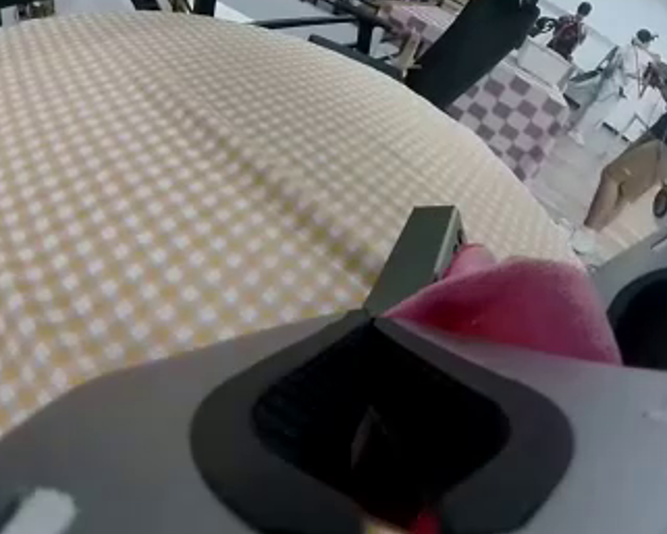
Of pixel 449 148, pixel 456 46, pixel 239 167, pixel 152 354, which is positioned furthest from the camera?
pixel 456 46

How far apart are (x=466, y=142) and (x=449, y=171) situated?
0.407 feet

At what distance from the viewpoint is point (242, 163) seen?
0.979 ft

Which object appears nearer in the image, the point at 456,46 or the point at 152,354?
the point at 152,354

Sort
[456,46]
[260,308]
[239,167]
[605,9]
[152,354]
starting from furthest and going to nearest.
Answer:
[605,9]
[456,46]
[239,167]
[260,308]
[152,354]

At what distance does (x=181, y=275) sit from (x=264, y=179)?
0.12 metres

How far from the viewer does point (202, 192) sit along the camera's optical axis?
0.27 metres

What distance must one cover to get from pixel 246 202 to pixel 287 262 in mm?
70

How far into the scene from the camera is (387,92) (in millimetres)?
492

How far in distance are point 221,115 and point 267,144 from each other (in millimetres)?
71

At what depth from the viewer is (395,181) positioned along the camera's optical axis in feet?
1.18

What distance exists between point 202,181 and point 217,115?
0.11 meters

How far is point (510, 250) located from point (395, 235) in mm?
167

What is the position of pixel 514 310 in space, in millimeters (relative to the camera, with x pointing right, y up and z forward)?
(46, -14, 77)

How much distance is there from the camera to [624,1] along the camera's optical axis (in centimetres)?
299.8

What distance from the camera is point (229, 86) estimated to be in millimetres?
360

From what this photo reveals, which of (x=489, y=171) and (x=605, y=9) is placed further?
(x=605, y=9)

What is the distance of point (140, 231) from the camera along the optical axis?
239 millimetres

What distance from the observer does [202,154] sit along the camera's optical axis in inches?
11.42

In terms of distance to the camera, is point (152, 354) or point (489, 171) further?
point (489, 171)

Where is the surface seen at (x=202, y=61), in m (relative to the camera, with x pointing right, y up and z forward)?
(-0.202, 0.283, 0.374)

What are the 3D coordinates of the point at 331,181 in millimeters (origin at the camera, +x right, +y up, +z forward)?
(-3, 89, 324)

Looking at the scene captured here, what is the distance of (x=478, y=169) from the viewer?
1.465 feet
